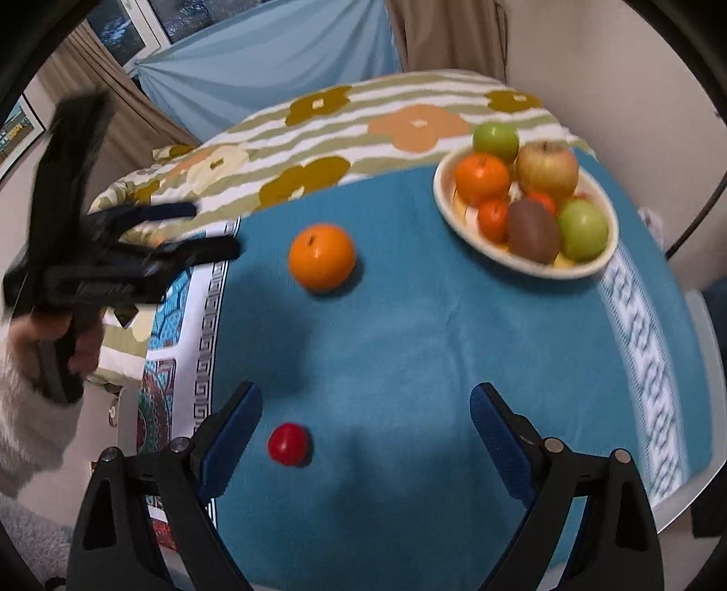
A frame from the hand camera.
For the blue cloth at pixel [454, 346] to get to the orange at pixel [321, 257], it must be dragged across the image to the left.
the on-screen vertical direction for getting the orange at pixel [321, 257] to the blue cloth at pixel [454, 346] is down
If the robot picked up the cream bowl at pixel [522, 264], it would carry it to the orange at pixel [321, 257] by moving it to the left in the frame.
